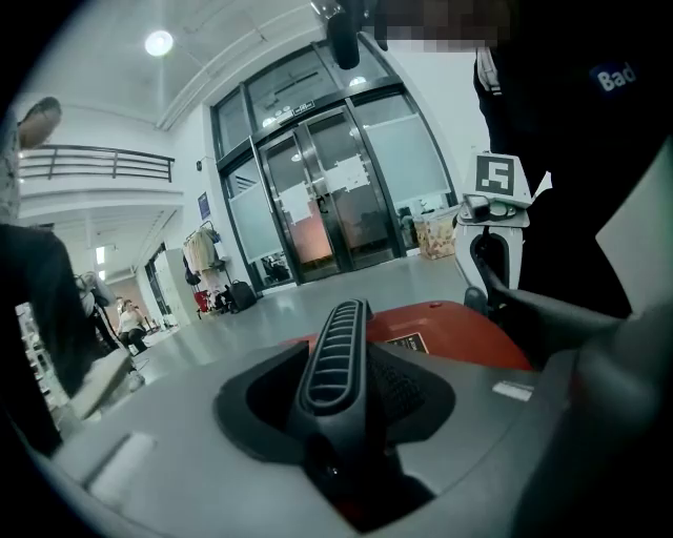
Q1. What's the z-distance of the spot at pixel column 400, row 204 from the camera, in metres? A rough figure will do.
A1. About 1.83 m.

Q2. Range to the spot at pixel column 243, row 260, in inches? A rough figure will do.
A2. 96 in.

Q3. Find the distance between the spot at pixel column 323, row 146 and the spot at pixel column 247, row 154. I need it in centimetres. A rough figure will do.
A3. 129 cm or so.

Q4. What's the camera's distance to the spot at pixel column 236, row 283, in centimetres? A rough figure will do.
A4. I'd say 201 cm.

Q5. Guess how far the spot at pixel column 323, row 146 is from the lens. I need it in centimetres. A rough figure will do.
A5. Approximately 182 cm.

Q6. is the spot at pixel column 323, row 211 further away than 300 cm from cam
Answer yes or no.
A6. no

